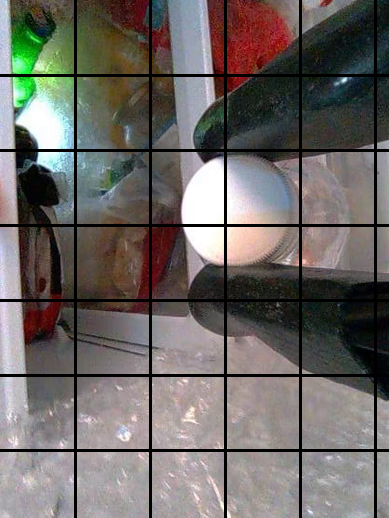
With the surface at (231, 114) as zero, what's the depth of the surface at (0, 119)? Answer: around 0.073 meters
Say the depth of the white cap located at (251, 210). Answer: around 0.086 meters
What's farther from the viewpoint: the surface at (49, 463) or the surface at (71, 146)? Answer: the surface at (71, 146)
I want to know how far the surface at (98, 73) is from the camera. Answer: around 0.439 meters
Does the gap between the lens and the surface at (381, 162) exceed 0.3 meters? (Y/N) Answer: Y
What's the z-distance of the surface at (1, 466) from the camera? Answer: around 0.135 meters
